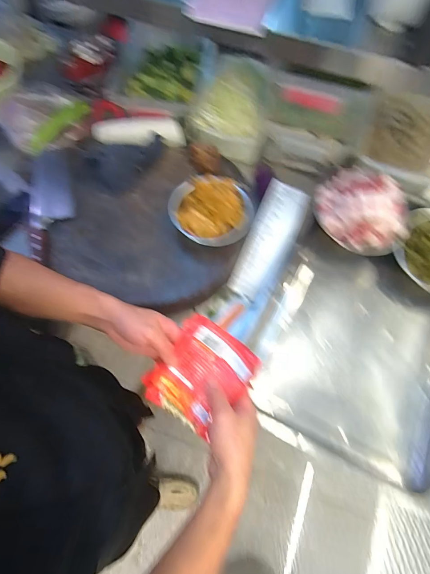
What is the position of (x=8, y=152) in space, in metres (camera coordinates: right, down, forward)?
(-0.583, -0.375, 0.878)

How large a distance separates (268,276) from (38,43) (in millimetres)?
1024

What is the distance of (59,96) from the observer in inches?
30.56

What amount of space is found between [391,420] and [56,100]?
1032 millimetres

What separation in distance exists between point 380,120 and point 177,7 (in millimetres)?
516

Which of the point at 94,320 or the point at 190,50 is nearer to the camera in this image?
the point at 94,320

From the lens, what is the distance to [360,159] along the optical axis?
714 mm

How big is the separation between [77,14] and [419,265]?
1.37m

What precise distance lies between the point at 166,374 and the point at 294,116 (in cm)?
62.6

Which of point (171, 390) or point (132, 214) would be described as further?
point (132, 214)

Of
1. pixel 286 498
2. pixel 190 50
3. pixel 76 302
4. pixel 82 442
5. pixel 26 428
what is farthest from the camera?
pixel 286 498

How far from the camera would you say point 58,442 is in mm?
331

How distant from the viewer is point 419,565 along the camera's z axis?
116.5 cm

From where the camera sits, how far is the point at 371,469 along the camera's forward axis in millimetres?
520

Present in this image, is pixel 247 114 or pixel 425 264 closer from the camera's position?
pixel 425 264

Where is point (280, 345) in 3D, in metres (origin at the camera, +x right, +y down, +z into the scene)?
(0.133, 0.123, 0.611)

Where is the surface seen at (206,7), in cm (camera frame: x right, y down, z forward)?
(-1.7, -52.0, 59.9)

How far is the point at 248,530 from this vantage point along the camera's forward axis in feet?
4.16

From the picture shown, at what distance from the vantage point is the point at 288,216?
70.8 cm

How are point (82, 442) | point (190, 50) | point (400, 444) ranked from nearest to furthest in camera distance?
point (82, 442) < point (400, 444) < point (190, 50)

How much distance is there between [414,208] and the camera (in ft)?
2.32

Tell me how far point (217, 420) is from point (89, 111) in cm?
79.2

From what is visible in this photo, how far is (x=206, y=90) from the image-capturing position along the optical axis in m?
0.79
